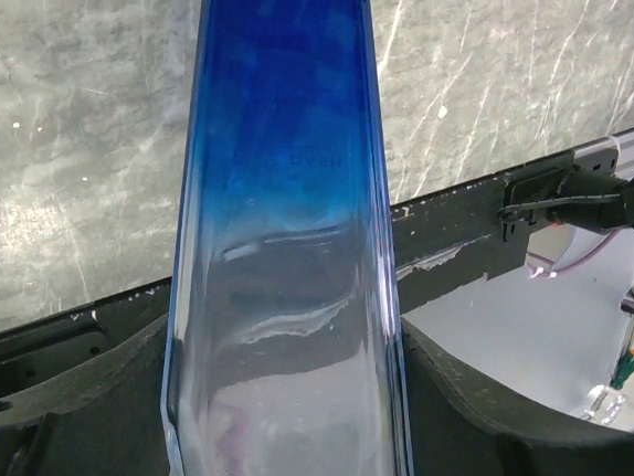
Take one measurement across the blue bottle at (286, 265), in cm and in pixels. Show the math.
Real span ~ 5.7 cm
Edge pixels: (174, 274), (392, 257)
Span in the image = sqrt((392 - 174)**2 + (274 - 257)**2) = 219 px
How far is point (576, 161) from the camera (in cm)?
55.0
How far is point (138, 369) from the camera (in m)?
0.10
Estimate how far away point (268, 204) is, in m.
0.13
